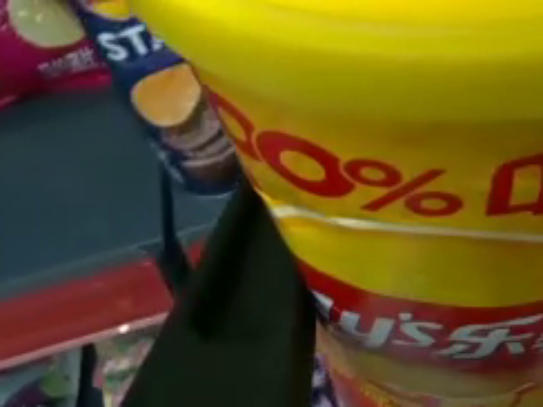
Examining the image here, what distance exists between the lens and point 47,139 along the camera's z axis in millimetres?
529

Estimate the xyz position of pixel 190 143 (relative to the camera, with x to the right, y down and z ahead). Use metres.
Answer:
(-0.043, -0.033, 0.407)

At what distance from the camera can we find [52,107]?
1.804 ft

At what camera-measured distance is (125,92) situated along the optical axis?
15.23 inches

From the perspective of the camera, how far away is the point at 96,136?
516 mm

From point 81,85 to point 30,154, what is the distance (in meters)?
0.064

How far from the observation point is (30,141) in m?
0.533

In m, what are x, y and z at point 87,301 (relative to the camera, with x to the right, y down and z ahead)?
(-0.101, 0.055, 0.439)

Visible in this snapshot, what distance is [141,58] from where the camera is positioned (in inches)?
14.28

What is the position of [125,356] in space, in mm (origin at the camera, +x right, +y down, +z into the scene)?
(-158, 171, 867)

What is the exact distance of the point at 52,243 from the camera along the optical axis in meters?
0.459

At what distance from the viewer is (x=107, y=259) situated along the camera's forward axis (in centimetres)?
43.7

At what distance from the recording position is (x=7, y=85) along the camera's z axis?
0.544m

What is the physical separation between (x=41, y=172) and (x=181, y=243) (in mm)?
130
